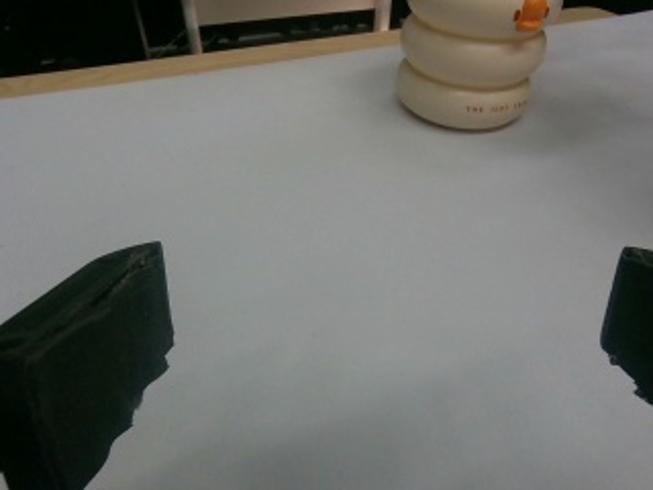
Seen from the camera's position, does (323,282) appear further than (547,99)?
No

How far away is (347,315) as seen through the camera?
19.9 centimetres

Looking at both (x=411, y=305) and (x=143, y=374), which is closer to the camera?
(x=143, y=374)

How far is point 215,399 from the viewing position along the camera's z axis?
0.170m

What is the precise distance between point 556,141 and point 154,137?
0.927 ft

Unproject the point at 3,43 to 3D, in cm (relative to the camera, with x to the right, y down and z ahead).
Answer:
(-100.2, -62.4, 139.8)

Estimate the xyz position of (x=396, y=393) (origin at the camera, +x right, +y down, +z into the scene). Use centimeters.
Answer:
(2.8, 5.8, 17.2)

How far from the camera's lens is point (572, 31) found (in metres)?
0.484

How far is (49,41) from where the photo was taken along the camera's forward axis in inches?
64.26

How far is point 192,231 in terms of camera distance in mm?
237

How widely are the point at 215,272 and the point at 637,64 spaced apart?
0.455m

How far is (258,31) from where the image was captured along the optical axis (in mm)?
2013

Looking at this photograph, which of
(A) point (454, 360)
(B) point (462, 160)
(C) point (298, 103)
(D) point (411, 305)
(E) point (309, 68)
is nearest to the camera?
(A) point (454, 360)

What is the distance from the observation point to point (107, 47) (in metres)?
1.566

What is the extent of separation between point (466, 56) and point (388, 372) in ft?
0.695

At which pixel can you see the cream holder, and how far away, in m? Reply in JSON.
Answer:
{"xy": [472, 64], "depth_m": 0.282}

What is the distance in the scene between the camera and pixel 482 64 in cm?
28.0
